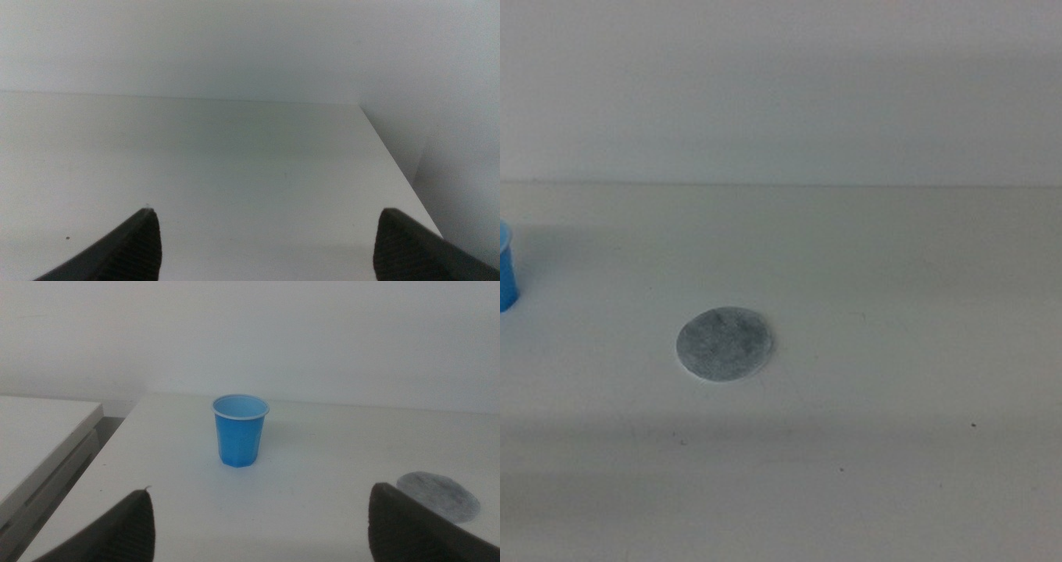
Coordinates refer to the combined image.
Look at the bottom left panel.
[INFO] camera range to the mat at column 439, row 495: 42.3 centimetres.
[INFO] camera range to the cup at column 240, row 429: 42.0 centimetres.
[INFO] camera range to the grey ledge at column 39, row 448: 47.6 centimetres.
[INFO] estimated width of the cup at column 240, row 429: 5.6 centimetres.
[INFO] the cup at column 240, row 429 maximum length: 9.5 centimetres.
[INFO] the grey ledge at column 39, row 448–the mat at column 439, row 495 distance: 51.2 centimetres.
